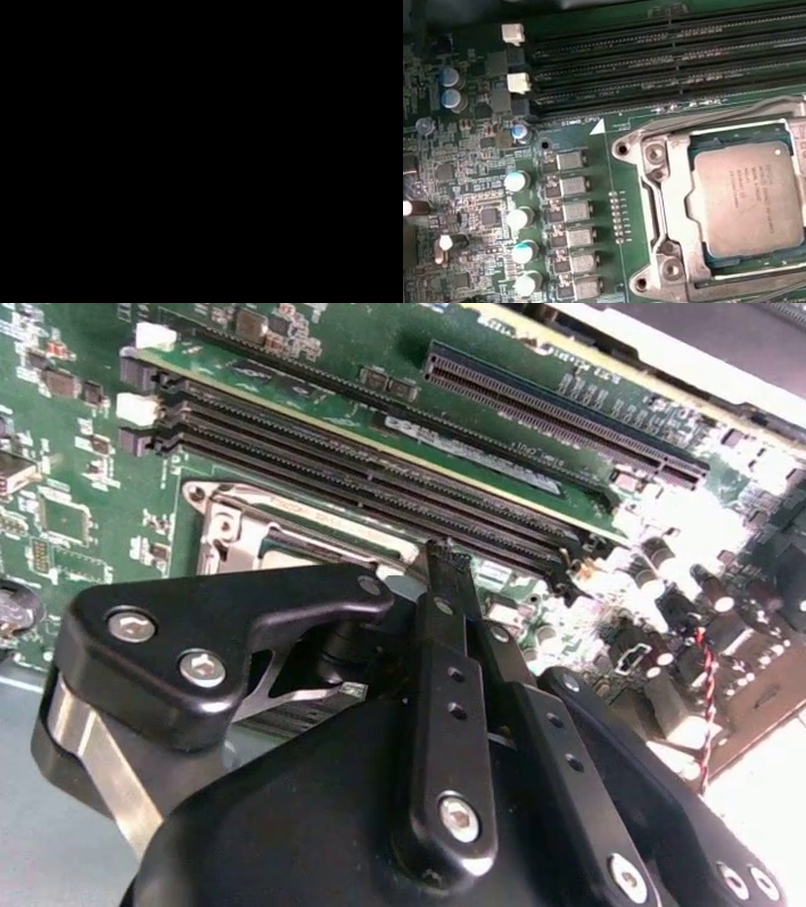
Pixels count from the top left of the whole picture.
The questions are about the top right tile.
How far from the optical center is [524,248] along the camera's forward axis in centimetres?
18.2

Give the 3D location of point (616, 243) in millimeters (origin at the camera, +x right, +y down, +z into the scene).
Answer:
(5, 38, 186)

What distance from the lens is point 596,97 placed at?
7.55 inches

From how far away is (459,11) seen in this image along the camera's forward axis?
0.192 meters

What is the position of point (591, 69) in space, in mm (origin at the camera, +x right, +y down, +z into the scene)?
(-5, -35, 192)

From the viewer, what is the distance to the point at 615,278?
0.606 ft

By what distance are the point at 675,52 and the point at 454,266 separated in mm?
128

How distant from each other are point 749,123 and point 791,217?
41mm

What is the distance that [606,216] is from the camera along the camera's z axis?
0.188 m

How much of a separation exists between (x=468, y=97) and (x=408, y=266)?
7.3cm

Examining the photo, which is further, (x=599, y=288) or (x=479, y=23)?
(x=479, y=23)

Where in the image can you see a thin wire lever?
(752,111)

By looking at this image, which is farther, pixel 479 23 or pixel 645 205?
pixel 479 23

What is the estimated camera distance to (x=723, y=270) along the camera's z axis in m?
0.177

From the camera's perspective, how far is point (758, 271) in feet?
0.571

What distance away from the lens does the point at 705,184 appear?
17.7cm

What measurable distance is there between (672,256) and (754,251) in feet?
0.106
